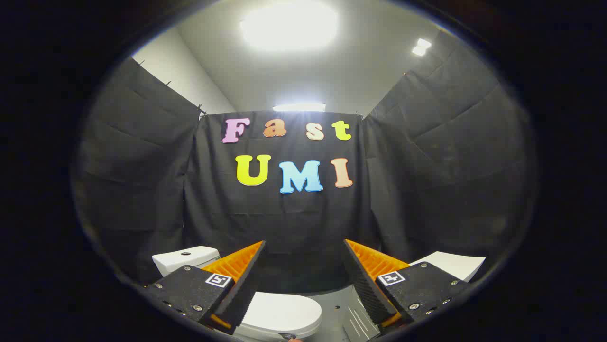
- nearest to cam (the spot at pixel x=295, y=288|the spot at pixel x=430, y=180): the spot at pixel x=430, y=180
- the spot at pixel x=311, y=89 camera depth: 2901 mm
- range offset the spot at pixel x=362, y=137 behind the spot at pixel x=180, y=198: 553 mm
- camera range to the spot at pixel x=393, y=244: 854 mm
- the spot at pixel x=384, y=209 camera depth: 1043 mm
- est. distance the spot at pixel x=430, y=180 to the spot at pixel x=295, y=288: 1306 mm
